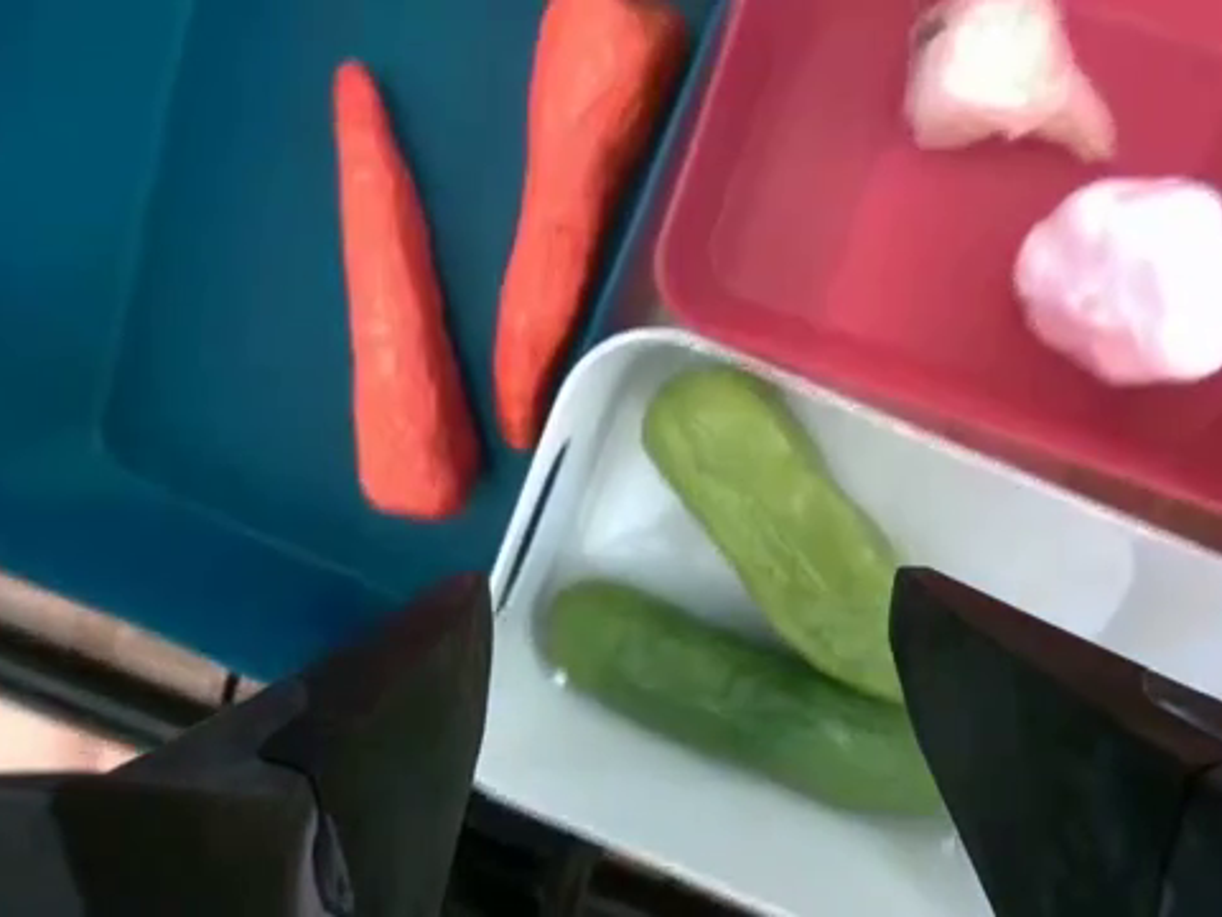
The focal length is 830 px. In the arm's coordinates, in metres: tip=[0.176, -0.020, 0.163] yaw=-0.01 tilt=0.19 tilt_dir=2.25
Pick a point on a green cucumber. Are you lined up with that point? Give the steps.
Green cucumber: pixel (714, 689)
Spot straight below the gripper: (710, 446)
Error right in the image ≈ 0.003 m
Error up in the image ≈ -0.080 m
Image right, in the arm's axes = (cos(yaw), sin(yaw)) = (cos(-0.01), sin(-0.01)) = (1.000, -0.010)
Image up, in the arm's axes = (-sin(yaw), cos(yaw)) = (0.010, 1.000)
Move = error right · image right + error up · image up = 0.003 · (1.000, -0.010) + (-0.080) · (0.010, 1.000) = (0.002, -0.080) m
Goal = tip + move = (0.176, -0.020) + (0.002, -0.080) = (0.178, -0.100) m
Length of the move = √(0.002² + (-0.080)²) = 0.080 m
Lined up (within 0.02 m)? 0.080 ≥ 0.02, so no
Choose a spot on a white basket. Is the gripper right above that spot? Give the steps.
White basket: pixel (1103, 574)
Spot straight below the gripper: (710, 446)
Error right in the image ≈ 0.128 m
Error up in the image ≈ -0.047 m
Image right, in the arm's axes = (cos(yaw), sin(yaw)) = (cos(-0.01), sin(-0.01)) = (1.000, -0.010)
Image up, in the arm's axes = (-sin(yaw), cos(yaw)) = (0.010, 1.000)
Move = error right · image right + error up · image up = 0.128 · (1.000, -0.010) + (-0.047) · (0.010, 1.000) = (0.128, -0.048) m
Goal = tip + move = (0.176, -0.020) + (0.128, -0.048) = (0.304, -0.068) m
Length of the move = √(0.128² + (-0.048)²) = 0.137 m
Lined up (within 0.02 m)? 0.137 ≥ 0.02, so no
